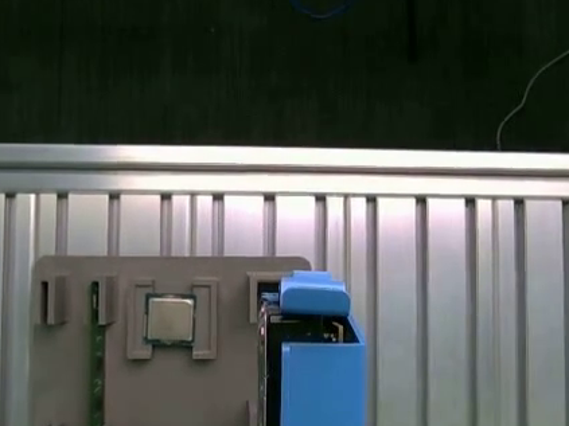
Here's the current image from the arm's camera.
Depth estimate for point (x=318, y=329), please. 13.2 cm
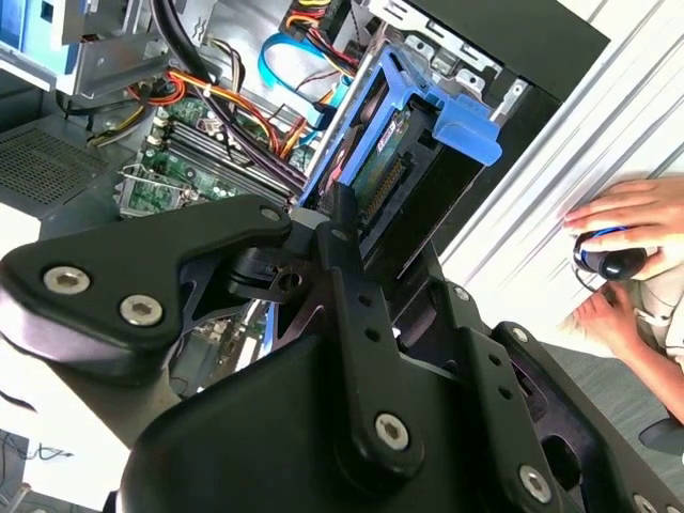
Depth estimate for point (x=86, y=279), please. 6.8 cm
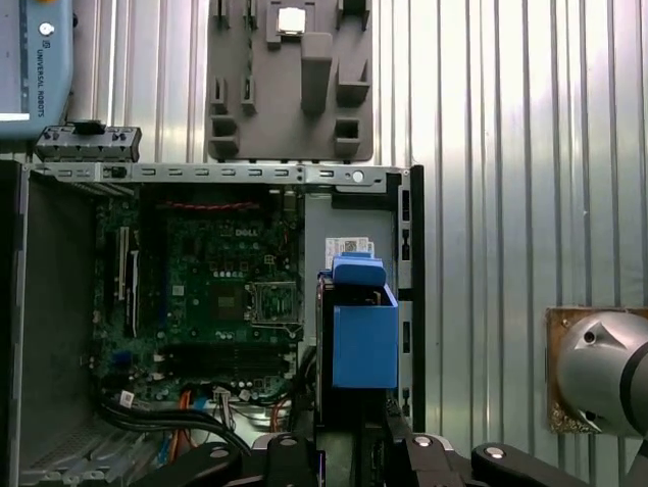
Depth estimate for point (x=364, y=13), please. 51.3 cm
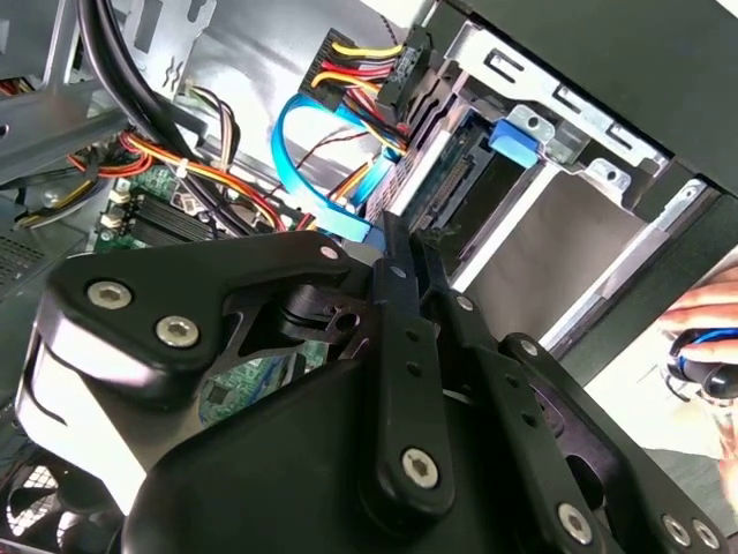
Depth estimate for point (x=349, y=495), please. 6.3 cm
